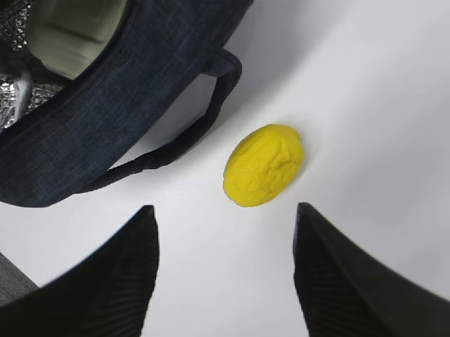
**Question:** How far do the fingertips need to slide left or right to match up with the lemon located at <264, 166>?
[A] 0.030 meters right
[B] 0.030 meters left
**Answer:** [A]

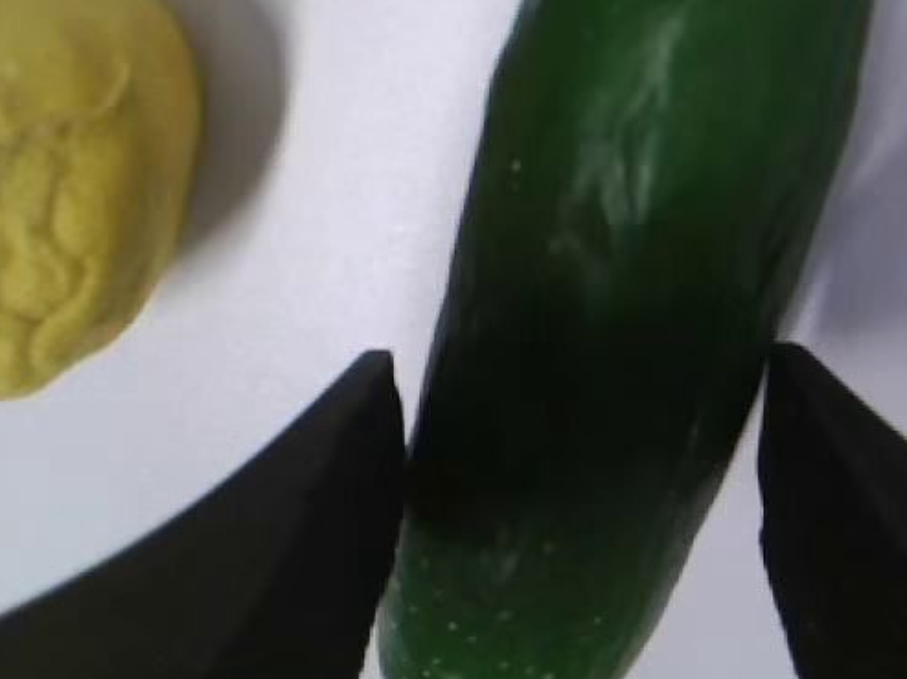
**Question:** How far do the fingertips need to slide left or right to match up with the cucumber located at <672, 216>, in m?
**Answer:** 0.010 meters right.

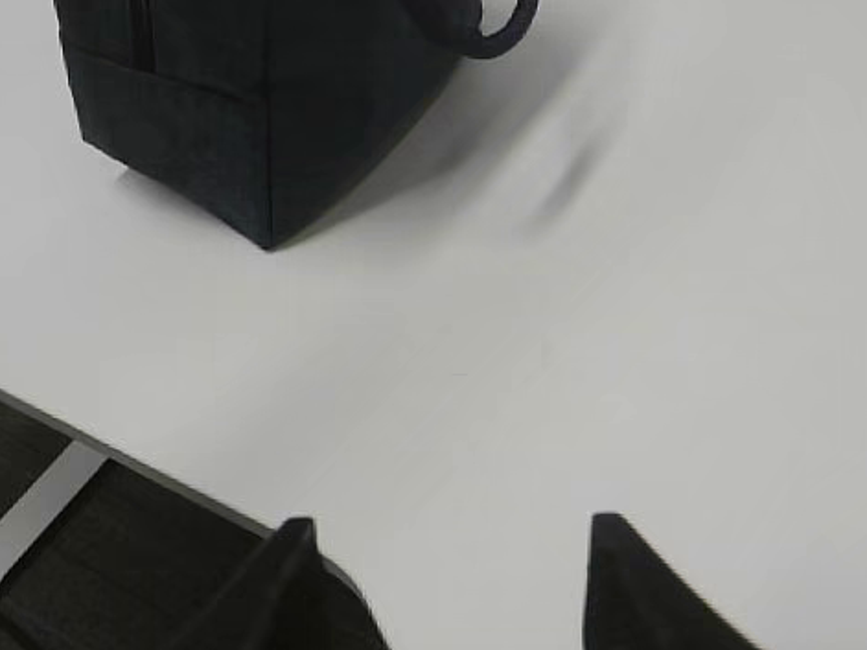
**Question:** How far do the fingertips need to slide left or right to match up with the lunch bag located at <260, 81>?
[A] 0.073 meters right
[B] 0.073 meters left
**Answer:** [B]

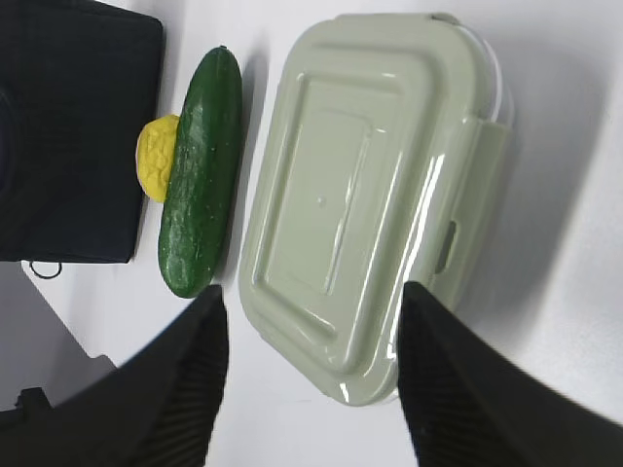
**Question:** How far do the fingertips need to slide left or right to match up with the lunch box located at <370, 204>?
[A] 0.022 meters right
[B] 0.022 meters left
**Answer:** [A]

